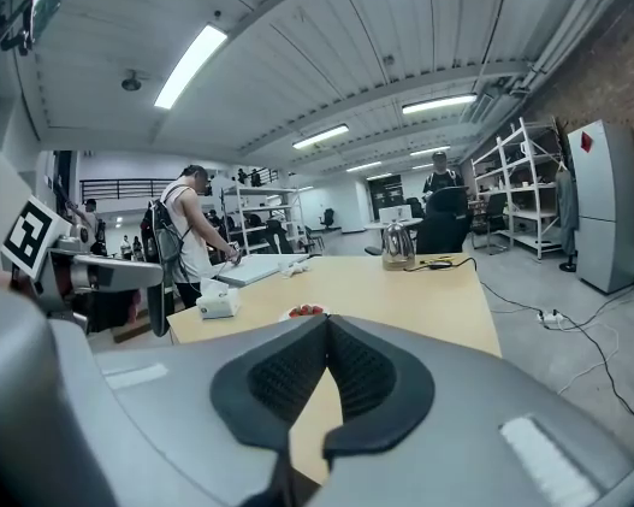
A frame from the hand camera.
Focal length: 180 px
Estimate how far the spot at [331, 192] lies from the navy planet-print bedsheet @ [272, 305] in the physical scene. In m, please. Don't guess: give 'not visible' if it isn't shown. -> not visible
How far does the spot at [484, 123] sit from the spot at [206, 123] (m)? -> 5.56 metres
Not the pixel distance, the real one: how far is the spot at [332, 146] from the spot at [290, 193] (m)? -> 1.68 metres
The spot at [182, 90] or the strawberry @ [303, 311], farther from camera? Don't guess: give 'not visible' if it isn't shown. -> The spot at [182, 90]
